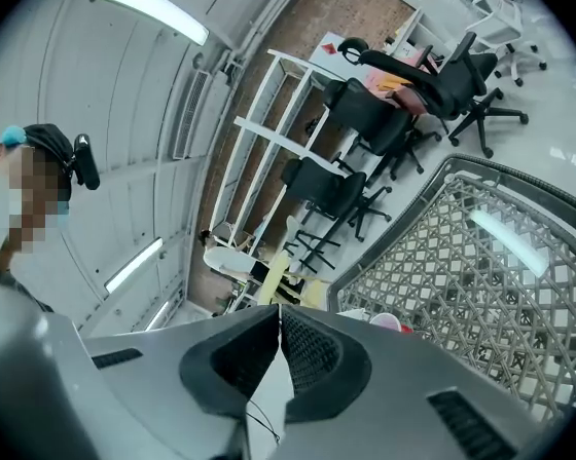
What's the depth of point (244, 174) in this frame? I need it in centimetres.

From the viewpoint of this photo, point (244, 174) is 244.5 cm away.

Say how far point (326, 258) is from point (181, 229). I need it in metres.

The real-world distance between point (326, 258) and point (181, 229) is approximately 3.169 m.

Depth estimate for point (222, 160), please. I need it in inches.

In this image, the depth of point (222, 160) is roughly 93.7 in.

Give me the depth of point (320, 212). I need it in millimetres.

In camera coordinates, point (320, 212) has a depth of 1486 mm.

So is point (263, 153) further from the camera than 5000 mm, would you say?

No.

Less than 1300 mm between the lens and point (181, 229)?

No.

